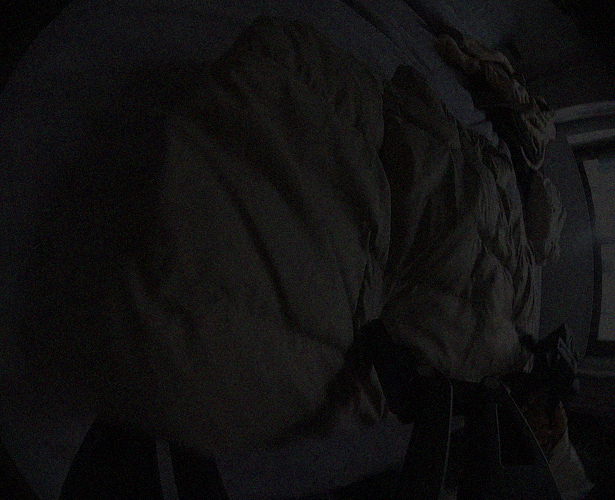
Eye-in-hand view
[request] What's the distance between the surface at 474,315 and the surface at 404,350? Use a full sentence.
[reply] A straight line from the surface at 474,315 to the surface at 404,350 would be 11.4 cm long.
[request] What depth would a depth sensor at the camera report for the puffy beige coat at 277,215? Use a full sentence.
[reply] The range from the camera to the puffy beige coat at 277,215 is 8.0 cm.
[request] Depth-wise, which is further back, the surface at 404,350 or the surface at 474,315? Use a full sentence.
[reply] Comparing how far the surface at 404,350 and the surface at 474,315 are from the camera, the farther is the surface at 474,315.
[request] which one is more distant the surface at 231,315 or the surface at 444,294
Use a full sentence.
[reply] Seen from the camera, of the surface at 231,315 and the surface at 444,294 the further one is the surface at 444,294.
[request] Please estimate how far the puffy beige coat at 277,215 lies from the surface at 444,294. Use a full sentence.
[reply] A straight line from the puffy beige coat at 277,215 to the surface at 444,294 would be 13.2 cm long.
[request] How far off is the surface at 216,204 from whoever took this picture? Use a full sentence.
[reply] Judging by eye, the surface at 216,204 is 6.7 cm from the camera.
